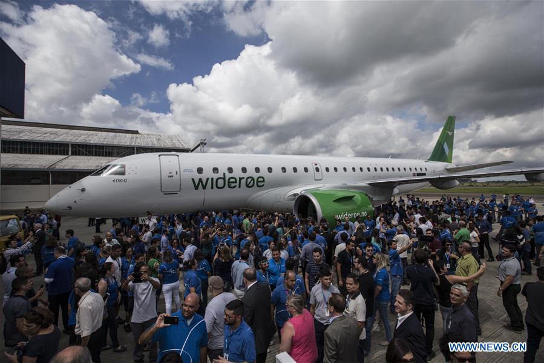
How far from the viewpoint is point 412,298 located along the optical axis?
336 cm

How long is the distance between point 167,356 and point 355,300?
266 cm

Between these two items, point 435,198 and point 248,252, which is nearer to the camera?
point 248,252

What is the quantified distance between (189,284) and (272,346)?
76.0 inches

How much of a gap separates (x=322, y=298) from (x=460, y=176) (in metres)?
14.4

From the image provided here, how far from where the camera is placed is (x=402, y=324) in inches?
129

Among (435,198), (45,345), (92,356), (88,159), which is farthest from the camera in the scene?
(435,198)

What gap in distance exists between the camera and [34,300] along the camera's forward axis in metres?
4.53

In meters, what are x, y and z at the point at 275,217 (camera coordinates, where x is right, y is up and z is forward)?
(0.18, -1.83, 13.55)

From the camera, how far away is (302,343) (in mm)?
3096

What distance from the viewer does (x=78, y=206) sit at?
10.3 metres

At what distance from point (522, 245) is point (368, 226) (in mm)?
4656

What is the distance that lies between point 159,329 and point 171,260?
2.39 m

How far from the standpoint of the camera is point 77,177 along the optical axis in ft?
96.6

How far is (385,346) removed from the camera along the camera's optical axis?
15.9ft

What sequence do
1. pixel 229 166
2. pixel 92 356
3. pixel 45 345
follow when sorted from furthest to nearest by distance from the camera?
pixel 229 166 → pixel 92 356 → pixel 45 345

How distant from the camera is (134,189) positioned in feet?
36.0

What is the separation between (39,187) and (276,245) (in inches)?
1288

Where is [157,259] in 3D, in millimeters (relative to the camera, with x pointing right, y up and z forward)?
(-2612, -1773, 6090)

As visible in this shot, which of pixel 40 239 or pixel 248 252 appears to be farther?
pixel 40 239

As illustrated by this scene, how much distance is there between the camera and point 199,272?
5.73m

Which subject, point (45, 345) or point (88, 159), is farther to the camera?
point (88, 159)

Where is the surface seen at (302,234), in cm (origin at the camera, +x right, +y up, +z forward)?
(93, -163, 828)
